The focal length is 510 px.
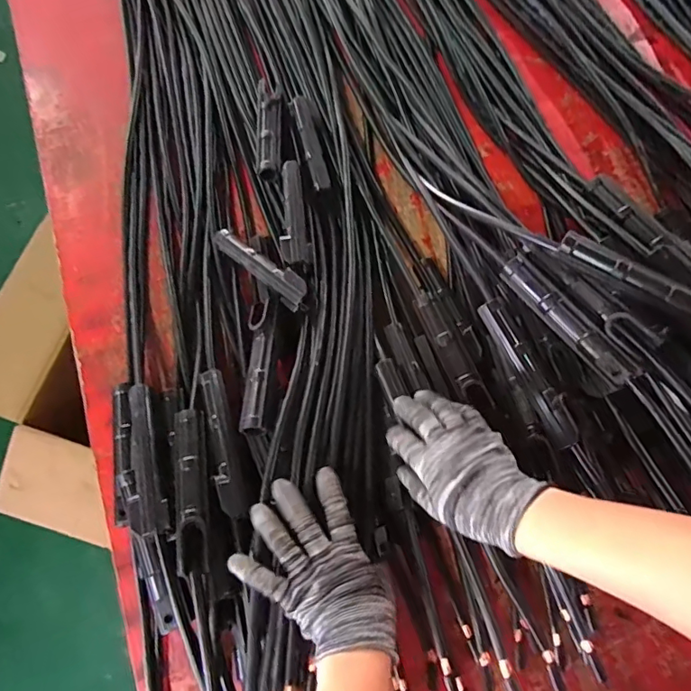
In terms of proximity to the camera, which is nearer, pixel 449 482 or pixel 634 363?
pixel 449 482

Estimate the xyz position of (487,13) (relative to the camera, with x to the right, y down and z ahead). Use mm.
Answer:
(209, -487, 742)

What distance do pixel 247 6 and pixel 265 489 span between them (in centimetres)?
69.8

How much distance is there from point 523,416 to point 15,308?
36.90 inches

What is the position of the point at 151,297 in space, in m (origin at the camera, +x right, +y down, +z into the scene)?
(-0.238, -0.059, 0.619)

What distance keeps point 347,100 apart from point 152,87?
27.2cm

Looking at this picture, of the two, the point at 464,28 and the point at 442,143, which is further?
the point at 464,28

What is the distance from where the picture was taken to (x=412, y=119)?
663mm

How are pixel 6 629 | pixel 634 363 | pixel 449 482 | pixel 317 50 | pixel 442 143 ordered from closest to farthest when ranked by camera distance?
1. pixel 449 482
2. pixel 634 363
3. pixel 442 143
4. pixel 317 50
5. pixel 6 629

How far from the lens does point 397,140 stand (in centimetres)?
65.5

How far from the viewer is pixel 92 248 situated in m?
0.64

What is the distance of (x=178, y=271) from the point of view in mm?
614

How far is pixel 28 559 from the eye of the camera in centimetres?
117.4

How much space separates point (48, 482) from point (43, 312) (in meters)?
0.33

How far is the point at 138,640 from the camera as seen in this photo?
0.50m

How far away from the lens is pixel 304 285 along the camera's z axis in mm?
539

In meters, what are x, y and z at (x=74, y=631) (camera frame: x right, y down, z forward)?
(-0.657, 0.692, 1.225)

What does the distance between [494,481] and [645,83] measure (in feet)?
2.03

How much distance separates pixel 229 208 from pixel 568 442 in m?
0.48

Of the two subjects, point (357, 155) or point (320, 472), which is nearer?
point (320, 472)

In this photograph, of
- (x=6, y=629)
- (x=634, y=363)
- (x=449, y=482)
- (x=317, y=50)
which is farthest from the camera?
(x=6, y=629)

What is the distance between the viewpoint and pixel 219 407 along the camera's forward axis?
521mm

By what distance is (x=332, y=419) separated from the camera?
0.50 metres
